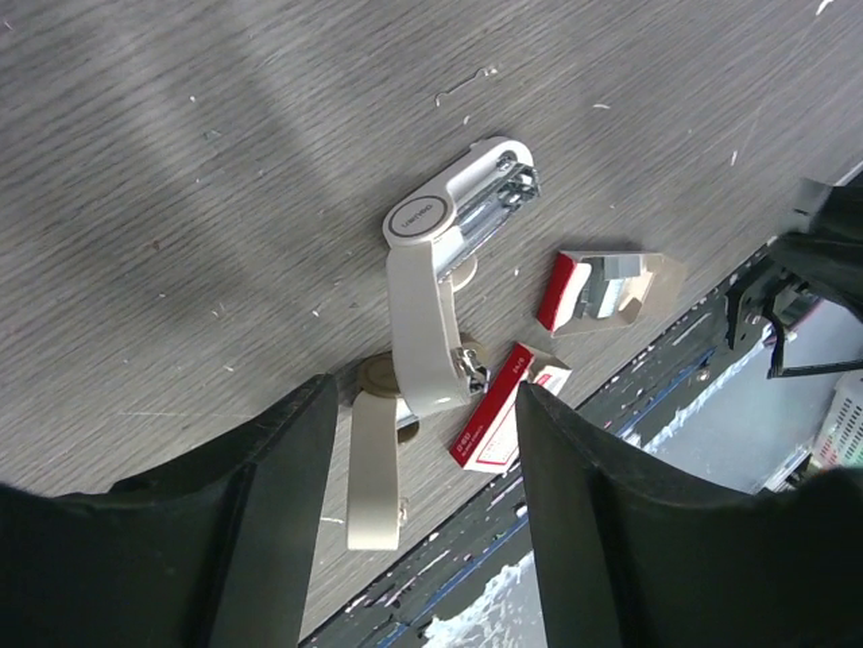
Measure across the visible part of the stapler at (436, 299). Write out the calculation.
Actual size ≈ 14.1 cm
Opposite edges: (371, 548), (478, 142)
Size in the image = sqrt((478 - 371)^2 + (548 - 142)^2) = 420 px
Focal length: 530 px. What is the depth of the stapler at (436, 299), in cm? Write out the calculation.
Depth = focal length * actual size / size in the image = 530 * 14.1 / 420 = 17.8 cm
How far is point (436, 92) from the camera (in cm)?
17.3
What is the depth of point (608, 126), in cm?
22.6
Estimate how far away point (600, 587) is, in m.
0.08
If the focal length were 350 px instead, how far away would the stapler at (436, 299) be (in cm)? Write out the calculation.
Depth = focal length * actual size / size in the image = 350 * 14.1 / 420 = 11.8 cm
